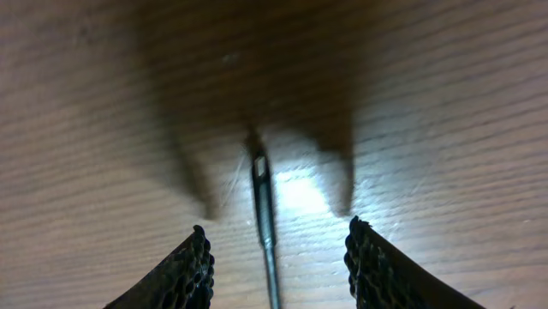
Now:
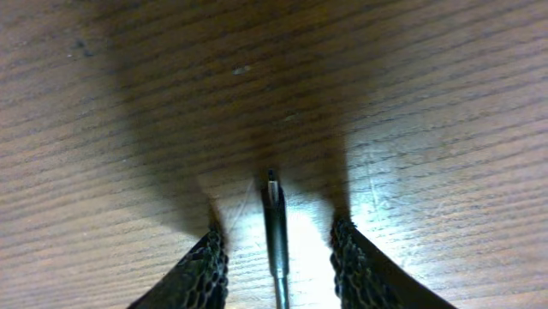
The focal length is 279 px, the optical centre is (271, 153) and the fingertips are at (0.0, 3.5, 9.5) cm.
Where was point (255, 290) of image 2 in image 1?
[248, 262]
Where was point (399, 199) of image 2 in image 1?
[379, 179]
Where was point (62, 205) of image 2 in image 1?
[72, 180]
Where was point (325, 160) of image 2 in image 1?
[309, 141]
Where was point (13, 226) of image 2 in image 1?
[28, 198]
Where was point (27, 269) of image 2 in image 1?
[42, 239]
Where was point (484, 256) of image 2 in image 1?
[461, 234]
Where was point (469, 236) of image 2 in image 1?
[447, 214]
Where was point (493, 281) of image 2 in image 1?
[471, 258]
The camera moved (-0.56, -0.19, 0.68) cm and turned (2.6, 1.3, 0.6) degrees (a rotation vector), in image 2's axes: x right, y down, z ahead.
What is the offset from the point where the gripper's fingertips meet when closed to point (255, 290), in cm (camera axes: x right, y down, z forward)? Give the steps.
Same point in image 1: (248, 262)
Lens distortion: small
Without the rotation = (248, 262) rotated by (-2.6, -1.3, -0.6) degrees = (242, 277)
Shift in x = 242 − 255 = -13 px
Pixels from centre = 242 − 271 = -29 px
Depth = (focal length × move right − pixels from centre × move ahead) ÷ shift = (279 × (-0.56) − (-29) × 0.68) ÷ (-13) = (-156.24 − (-19.72)) ÷ (-13) = -136.52 ÷ (-13) = 10.5 cm
Right of the camera = (x − centre x) × depth ÷ focal length = (255 − 271) × 10.5 ÷ 279 = -0.6 cm
Down from the camera = (y − centre y) × depth ÷ focal length = (290 − 153) × 10.5 ÷ 279 = 5.2 cm
Offset = (right, down, depth) − fingertips = (-0.6, 5.2, 10.5) − (0.0, 3.5, 9.5) = (-0.6, 1.7, 1.0) cm
Between the fingers? no
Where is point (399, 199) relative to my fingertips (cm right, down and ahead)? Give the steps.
Same point in image 1: (379, 179)
Lens distortion: small
Without the rotation = (379, 179) rotated by (-2.6, -1.3, -0.6) degrees = (373, 190)
Shift in x = 373 − 399 = -26 px
Pixels from centre = 373 − 271 = 102 px
Depth = (focal length × move right − pixels from centre × move ahead) ÷ shift = (279 × (-0.56) − 102 × 0.68) ÷ (-26) = (-156.24 − 69.36) ÷ (-26) = -225.6 ÷ (-26) = 8.7 cm
Right of the camera = (x − centre x) × depth ÷ focal length = (399 − 271) × 8.7 ÷ 279 = 4.0 cm
Down from the camera = (y − centre y) × depth ÷ focal length = (199 − 153) × 8.7 ÷ 279 = 1.4 cm
Offset = (right, down, depth) − fingertips = (4.0, 1.4, 8.7) − (0.0, 3.5, 9.5) = (4.0, -2.1, -0.8) cm
Between the fingers? no
